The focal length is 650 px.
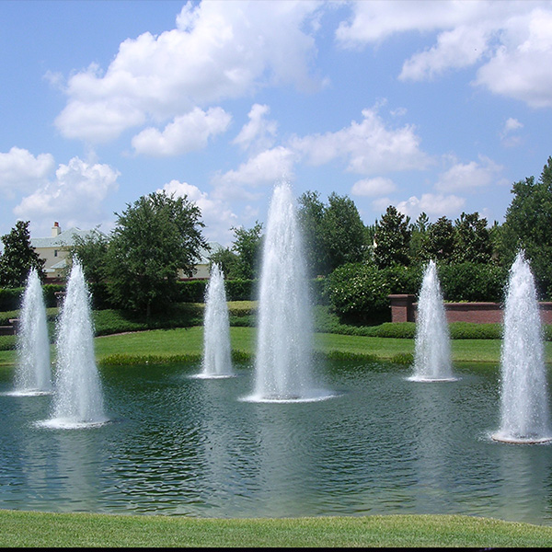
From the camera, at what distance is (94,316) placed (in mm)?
43781

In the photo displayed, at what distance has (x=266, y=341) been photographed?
21.7m

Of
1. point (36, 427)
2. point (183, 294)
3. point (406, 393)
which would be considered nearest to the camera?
point (36, 427)

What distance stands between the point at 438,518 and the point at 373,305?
101ft

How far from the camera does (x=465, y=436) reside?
15227 millimetres

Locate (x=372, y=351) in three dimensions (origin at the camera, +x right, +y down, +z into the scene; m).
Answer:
(4.73, 3.73, 32.19)

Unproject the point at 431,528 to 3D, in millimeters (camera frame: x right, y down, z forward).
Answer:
(2042, 3326, 8617)

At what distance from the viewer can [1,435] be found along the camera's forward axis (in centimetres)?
1659

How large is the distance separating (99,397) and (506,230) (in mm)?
27150

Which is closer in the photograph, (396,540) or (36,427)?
(396,540)

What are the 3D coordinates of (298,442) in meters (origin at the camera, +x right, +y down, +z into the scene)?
(0.52, 3.86, 15.20)

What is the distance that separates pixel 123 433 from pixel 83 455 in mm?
2110

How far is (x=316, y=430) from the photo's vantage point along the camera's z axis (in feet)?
53.5

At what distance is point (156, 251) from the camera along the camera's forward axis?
45625mm

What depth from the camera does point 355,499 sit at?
1105 centimetres

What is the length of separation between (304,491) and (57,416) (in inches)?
383

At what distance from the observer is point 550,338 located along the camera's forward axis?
31.1 metres

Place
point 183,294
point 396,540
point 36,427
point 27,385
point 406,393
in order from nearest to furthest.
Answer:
1. point 396,540
2. point 36,427
3. point 406,393
4. point 27,385
5. point 183,294

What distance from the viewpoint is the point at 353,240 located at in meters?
70.9

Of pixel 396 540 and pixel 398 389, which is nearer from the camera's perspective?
pixel 396 540

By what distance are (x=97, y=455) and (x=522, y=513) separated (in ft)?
28.8

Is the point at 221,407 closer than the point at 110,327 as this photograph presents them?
Yes

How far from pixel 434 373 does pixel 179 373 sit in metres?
10.6
